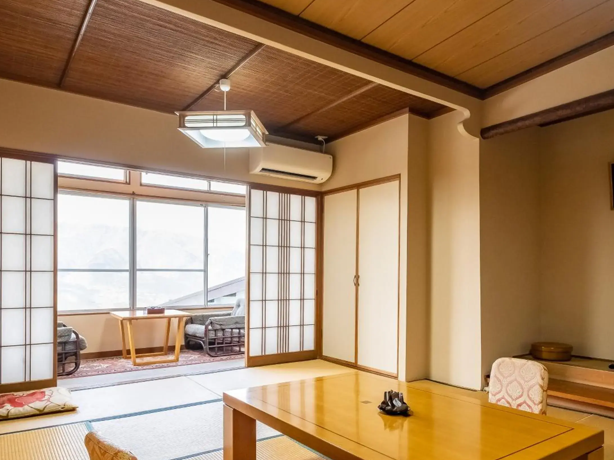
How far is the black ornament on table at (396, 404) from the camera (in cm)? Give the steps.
Edge pixels: (378, 408), (409, 408)
True span ~ 14.5 cm
Apparent span = 409 - 378 = 31 px
Focal length ~ 460 px
Depth = focal length * true span / apparent span = 460 * 14.5 / 31 = 215.2 cm
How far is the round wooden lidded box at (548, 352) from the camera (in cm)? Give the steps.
Edge pixels: (529, 349), (572, 352)
True span ~ 40.7 cm
Apparent span = sqrt((572 - 529)**2 + (352 - 349)**2) = 43 px
Depth = focal length * true span / apparent span = 460 * 40.7 / 43 = 435.4 cm
